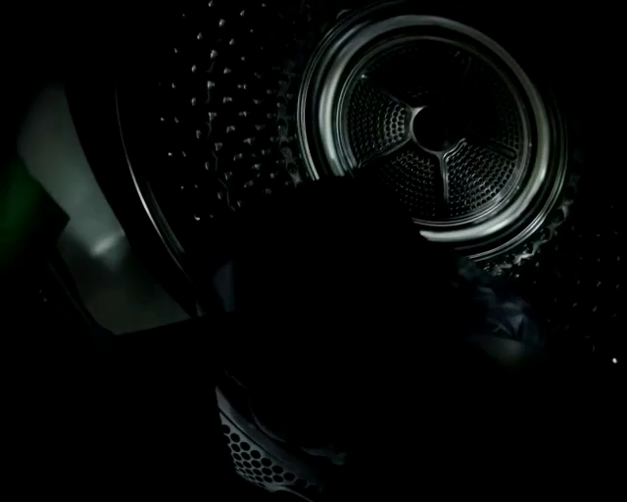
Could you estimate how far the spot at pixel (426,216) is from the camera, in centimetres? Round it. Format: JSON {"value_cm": 29}
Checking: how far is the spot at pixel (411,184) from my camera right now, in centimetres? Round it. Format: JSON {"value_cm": 27}
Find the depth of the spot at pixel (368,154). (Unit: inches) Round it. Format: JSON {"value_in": 11}
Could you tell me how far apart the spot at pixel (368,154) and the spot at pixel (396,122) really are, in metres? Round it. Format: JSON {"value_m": 0.09}
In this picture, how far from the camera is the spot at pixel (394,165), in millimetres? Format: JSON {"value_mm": 275}
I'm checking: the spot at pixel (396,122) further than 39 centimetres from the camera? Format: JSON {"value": false}
